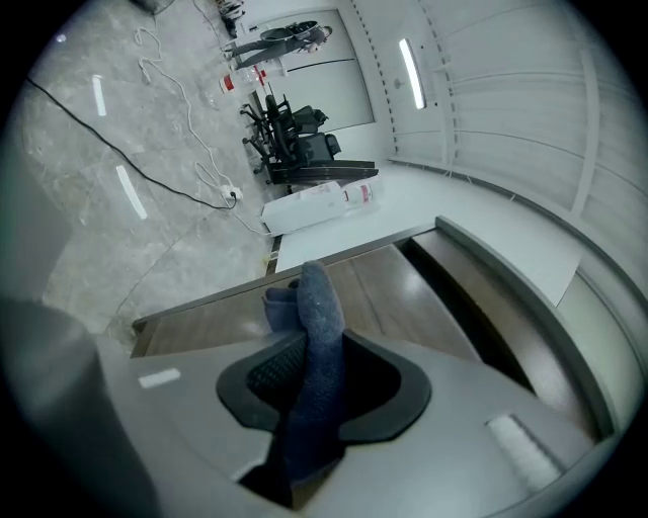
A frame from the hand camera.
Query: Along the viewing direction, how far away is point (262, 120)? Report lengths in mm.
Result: 1603 millimeters, roughly.
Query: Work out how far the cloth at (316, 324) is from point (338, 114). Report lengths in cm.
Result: About 407.6 centimeters.
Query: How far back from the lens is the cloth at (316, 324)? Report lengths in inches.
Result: About 3.7 inches from the camera.
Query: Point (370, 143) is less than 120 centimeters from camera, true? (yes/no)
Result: no
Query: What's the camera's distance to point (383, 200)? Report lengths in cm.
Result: Its depth is about 157.5 centimeters.
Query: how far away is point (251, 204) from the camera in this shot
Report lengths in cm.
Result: 124.2 centimeters from the camera.
